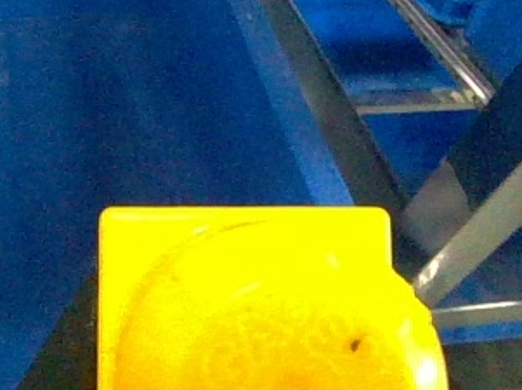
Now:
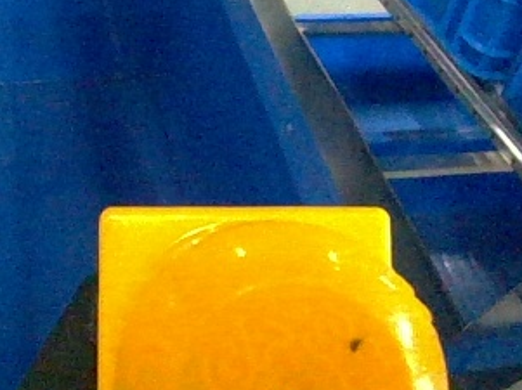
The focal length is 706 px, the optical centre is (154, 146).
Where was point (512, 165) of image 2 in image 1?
[474, 102]
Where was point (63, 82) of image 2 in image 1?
[53, 20]
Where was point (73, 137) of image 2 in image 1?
[62, 67]
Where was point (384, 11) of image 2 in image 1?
out of view
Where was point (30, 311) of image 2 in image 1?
[21, 211]
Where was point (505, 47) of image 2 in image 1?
out of view
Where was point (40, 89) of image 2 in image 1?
[32, 26]
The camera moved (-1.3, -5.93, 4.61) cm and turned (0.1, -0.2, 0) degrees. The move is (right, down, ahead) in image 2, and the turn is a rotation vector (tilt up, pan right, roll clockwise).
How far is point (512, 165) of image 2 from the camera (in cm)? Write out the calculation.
Same point in image 1: (474, 102)
Lens distortion: small
Without the rotation = (474, 102) rotated by (-0.1, 0.2, 0) degrees = (477, 103)
Shift in y = 103 - 165 = -62 px
Pixels from centre = 103 - 146 = -43 px
Depth = (focal length * move down - pixels from centre * move ahead) / shift = (706 * (-5.93) - (-43) * 4.61) / (-62) = (-4186.58 - (-198.23)) / (-62) = -3988.35 / (-62) = 64.3 cm
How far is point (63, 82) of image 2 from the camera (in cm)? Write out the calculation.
Same point in image 1: (53, 20)
Lens distortion: small
Without the rotation = (53, 20) rotated by (-0.1, 0.2, 0) degrees = (56, 21)
Shift in y = 21 - 82 = -61 px
Pixels from centre = 21 - 146 = -125 px
Depth = (focal length * move down - pixels from centre * move ahead) / shift = (706 * (-5.93) - (-125) * 4.61) / (-61) = (-4186.58 - (-576.25)) / (-61) = -3610.33 / (-61) = 59.2 cm
